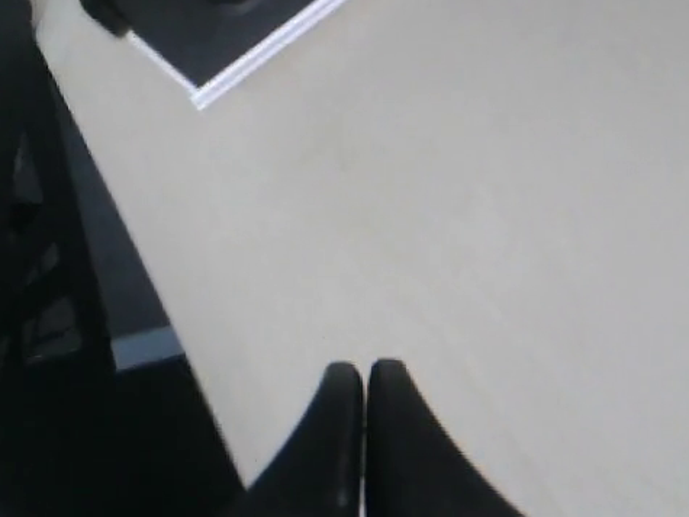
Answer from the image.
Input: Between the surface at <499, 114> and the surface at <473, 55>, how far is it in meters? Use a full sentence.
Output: The surface at <473, 55> and the surface at <499, 114> sit about 0.028 m from each other.
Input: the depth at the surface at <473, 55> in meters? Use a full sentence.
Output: The surface at <473, 55> sits 0.277 m from the camera.
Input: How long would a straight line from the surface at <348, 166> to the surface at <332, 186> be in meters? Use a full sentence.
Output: In the real scene, the surface at <348, 166> and the surface at <332, 186> are separated by 0.010 m, point to point.
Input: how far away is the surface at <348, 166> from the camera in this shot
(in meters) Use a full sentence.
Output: In camera coordinates, the surface at <348, 166> has a depth of 0.284 m.
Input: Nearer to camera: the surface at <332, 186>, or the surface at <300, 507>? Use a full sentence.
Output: Out of the surface at <332, 186> and the surface at <300, 507>, closest to the camera is the surface at <300, 507>.
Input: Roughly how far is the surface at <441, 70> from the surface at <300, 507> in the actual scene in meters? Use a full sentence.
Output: The 3D distance between the surface at <441, 70> and the surface at <300, 507> comes to 0.232 m.
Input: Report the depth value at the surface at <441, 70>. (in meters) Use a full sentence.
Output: The surface at <441, 70> appears at a camera distance of 0.281 m.
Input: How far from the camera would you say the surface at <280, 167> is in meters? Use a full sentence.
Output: The distance between the lens and the surface at <280, 167> is 0.294 m.
